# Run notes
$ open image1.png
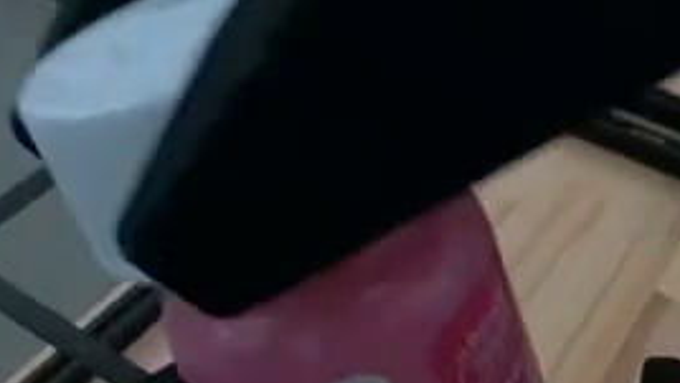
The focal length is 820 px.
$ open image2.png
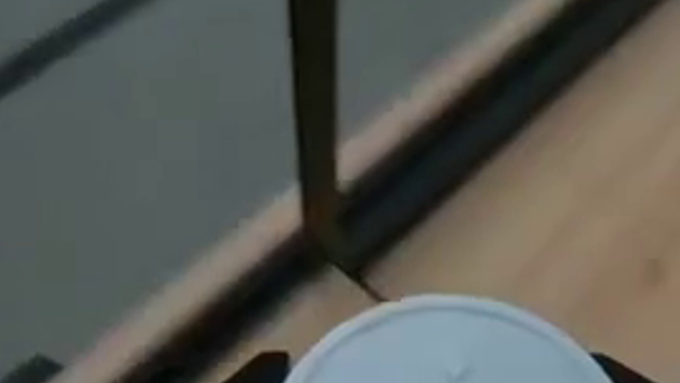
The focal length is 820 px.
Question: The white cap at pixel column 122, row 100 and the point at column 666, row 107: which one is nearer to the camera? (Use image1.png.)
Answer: The white cap at pixel column 122, row 100 is in front.

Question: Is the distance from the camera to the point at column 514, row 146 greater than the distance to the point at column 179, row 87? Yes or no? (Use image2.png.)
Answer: No.

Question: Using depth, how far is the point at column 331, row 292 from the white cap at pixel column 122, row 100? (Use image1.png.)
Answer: 2.5 centimeters

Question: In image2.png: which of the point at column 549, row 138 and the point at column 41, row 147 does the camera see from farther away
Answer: The point at column 41, row 147, I'd say.

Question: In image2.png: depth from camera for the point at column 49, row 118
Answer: Roughly 143.8 centimeters.

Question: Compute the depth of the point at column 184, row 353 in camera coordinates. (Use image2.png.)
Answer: 20.9 centimeters or so.

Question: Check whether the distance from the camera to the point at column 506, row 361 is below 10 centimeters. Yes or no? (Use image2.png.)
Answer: Yes.

